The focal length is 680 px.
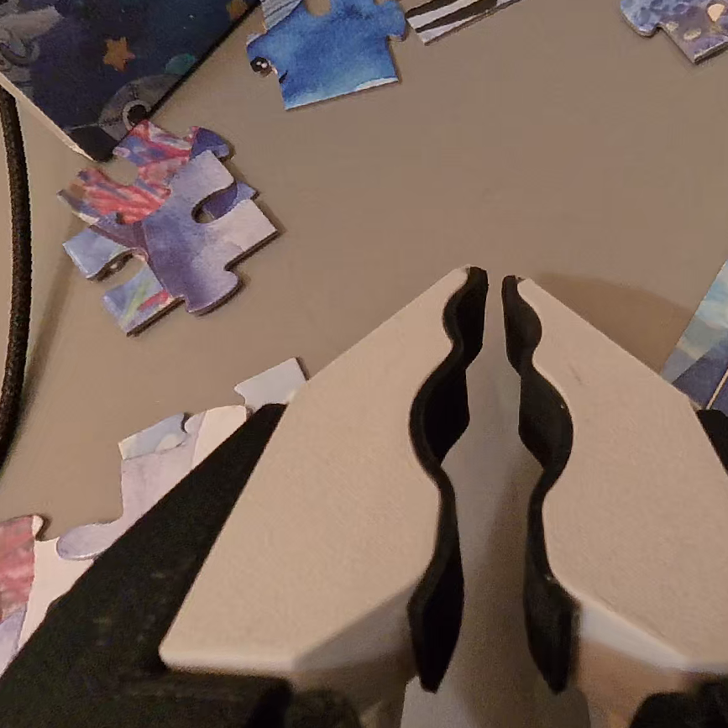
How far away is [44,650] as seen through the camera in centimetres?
7.4

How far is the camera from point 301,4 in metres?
0.218

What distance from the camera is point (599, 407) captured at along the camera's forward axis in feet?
0.300

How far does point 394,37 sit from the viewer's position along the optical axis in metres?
0.206

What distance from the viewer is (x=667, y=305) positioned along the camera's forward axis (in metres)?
0.159

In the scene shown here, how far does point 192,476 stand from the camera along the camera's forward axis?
9.2 centimetres

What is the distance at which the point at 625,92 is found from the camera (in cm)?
18.3

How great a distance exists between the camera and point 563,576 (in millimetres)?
70

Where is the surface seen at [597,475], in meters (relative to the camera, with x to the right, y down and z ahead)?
(0.030, 0.014, 0.081)

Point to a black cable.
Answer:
(19, 330)
